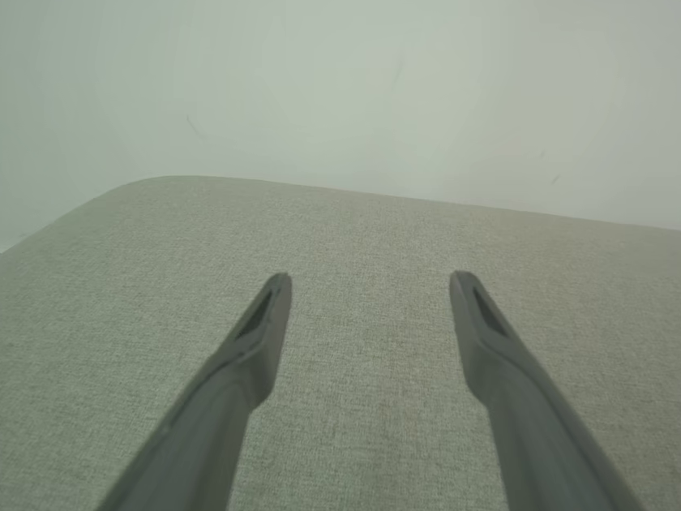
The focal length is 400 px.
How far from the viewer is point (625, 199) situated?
0.612 m

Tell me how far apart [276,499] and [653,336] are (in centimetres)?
27.6

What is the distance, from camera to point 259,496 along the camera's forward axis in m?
0.177

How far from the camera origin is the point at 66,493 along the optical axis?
0.576 ft

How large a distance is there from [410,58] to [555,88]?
217 mm

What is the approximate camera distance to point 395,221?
1.329 ft

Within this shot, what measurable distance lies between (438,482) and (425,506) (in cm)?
1.3

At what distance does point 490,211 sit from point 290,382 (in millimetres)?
330

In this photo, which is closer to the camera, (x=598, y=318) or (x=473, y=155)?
(x=598, y=318)

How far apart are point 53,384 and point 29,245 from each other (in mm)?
203

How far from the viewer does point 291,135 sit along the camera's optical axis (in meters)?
0.649

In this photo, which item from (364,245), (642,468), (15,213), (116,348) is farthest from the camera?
(15,213)

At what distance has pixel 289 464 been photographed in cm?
18.9

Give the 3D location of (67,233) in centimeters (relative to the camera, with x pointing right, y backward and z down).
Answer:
(-25.8, -38.2, -2.1)

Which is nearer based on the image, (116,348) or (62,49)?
(116,348)

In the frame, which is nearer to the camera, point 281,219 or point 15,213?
point 281,219

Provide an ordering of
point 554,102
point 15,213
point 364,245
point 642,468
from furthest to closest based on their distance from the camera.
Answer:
point 15,213
point 554,102
point 364,245
point 642,468

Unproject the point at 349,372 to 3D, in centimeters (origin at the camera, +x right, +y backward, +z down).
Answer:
(0.5, -23.0, 7.0)

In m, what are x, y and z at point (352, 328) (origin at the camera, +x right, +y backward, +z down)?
(0.008, -0.260, 0.049)

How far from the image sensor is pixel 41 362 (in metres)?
0.237

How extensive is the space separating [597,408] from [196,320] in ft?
0.839

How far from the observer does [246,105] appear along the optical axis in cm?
63.8

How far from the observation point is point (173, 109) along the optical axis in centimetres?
65.7
